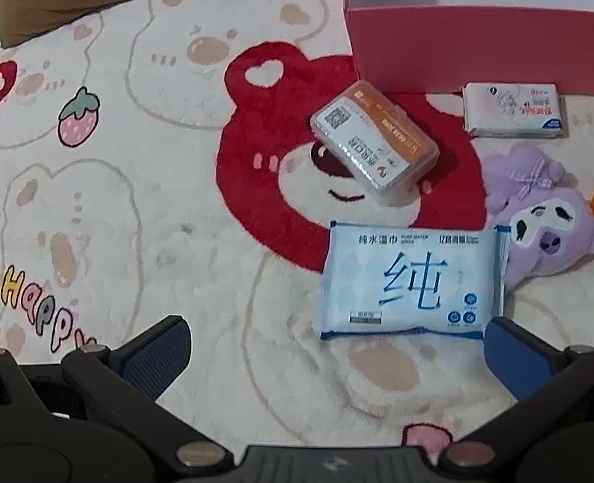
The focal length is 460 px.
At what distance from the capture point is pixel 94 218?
392 millimetres

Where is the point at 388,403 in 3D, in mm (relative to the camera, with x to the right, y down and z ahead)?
(57, 105, 278)

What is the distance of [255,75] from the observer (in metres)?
0.40

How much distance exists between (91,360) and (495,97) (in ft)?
1.11

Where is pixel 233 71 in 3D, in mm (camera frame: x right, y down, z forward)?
(-62, -160, 412)

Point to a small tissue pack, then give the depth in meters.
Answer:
(515, 111), 0.318 meters

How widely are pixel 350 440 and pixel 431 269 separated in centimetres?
12.2

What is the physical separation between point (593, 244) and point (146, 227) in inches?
13.54

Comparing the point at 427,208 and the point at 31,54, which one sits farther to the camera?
the point at 31,54

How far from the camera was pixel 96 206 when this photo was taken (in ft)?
1.30

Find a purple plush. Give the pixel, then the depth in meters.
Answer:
(549, 219), 0.268 meters

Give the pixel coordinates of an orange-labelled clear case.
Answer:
(374, 142)

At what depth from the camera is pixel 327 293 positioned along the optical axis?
31.0 centimetres

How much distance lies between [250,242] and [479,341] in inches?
7.08

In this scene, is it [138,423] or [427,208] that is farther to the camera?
[427,208]

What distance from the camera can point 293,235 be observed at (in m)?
0.34

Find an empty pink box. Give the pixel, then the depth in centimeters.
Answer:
[518,43], 27.8 centimeters

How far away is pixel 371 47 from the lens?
1.020ft

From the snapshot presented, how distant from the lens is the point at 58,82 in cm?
47.8

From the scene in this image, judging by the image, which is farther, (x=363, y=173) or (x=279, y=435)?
(x=363, y=173)

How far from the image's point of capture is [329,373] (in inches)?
11.61
